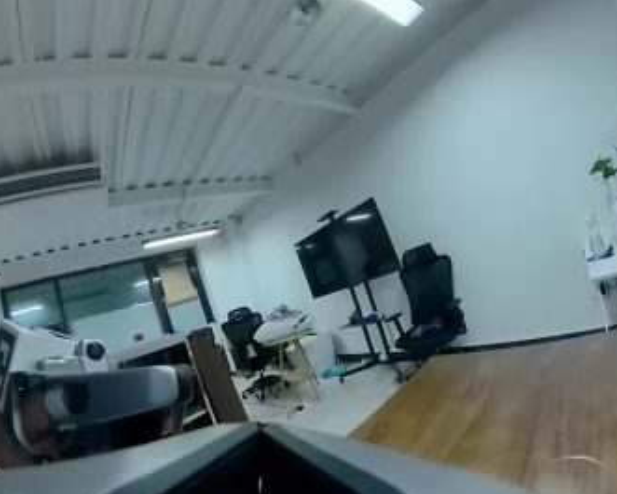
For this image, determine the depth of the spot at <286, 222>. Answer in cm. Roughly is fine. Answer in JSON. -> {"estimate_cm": 403}
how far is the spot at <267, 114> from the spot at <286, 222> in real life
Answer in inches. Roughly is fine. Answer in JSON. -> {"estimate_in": 63}
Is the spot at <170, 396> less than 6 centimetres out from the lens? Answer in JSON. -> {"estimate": false}
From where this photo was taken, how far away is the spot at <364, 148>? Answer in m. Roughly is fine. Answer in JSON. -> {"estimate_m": 2.96}
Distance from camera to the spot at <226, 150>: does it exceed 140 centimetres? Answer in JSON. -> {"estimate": true}
